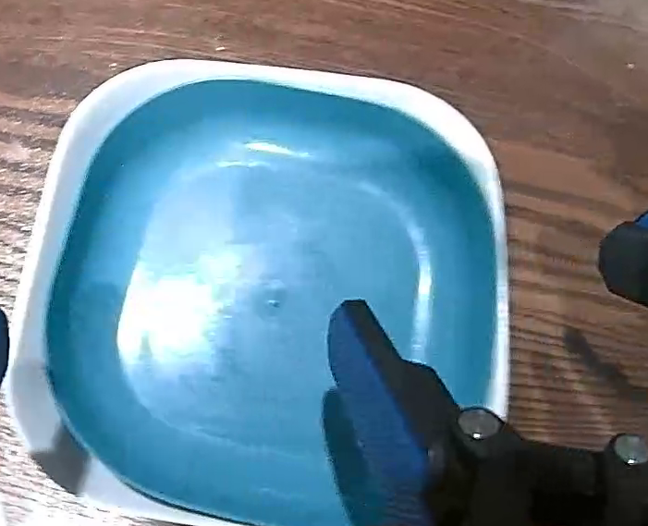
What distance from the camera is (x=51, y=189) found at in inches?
5.78

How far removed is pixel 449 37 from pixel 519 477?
195mm

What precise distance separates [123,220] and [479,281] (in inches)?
4.20

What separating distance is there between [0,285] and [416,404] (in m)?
0.14

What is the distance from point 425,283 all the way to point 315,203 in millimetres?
42

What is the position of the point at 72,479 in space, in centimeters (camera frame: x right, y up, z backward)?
(-5.9, -5.7, -12.6)

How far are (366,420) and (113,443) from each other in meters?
0.07

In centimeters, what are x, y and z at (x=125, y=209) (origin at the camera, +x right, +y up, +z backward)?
(-5.8, 1.5, -15.8)

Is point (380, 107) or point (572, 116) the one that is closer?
point (380, 107)

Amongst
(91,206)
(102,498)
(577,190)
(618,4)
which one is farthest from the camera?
(618,4)

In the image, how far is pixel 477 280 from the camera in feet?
0.55

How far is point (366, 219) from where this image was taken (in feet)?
0.57

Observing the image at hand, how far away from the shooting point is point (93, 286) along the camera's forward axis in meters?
0.15

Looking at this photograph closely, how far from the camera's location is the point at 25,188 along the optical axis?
0.17 metres

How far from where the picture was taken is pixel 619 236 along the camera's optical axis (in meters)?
0.14

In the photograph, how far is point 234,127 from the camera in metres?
0.17

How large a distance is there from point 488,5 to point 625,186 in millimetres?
101

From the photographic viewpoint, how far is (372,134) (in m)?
0.17

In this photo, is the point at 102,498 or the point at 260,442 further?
the point at 260,442

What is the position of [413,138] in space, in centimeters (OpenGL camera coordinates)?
(2.8, 3.7, -17.0)

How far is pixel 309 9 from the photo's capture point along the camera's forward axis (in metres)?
0.22

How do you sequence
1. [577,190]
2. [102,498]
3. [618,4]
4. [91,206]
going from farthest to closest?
1. [618,4]
2. [577,190]
3. [91,206]
4. [102,498]

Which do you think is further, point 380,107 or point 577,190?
point 577,190
